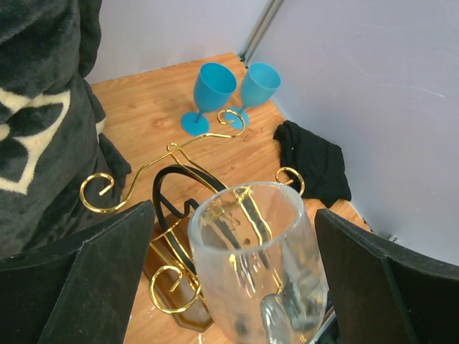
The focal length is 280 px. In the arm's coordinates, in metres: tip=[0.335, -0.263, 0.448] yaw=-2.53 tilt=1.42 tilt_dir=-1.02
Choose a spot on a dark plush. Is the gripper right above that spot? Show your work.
Dark plush: at (51, 114)
Spot straight below the gripper: (228, 213)
Error right in the image ≈ -0.139 m
Error up in the image ≈ 0.116 m
Image right, in the arm's axes = (cos(yaw), sin(yaw)) = (cos(-2.53), sin(-2.53)) = (-0.819, -0.574)
Image up, in the arm's axes = (-sin(yaw), cos(yaw)) = (0.574, -0.819)
Move = error right · image right + error up · image up = -0.139 · (-0.819, -0.574) + 0.116 · (0.574, -0.819) = (0.180, -0.015) m
Goal = tip + move = (0.335, -0.263) + (0.180, -0.015) = (0.515, -0.278) m
Length of the move = √(0.180² + (-0.015)²) = 0.181 m
Lined up (within 0.02 m)? 0.181 ≥ 0.02, so no
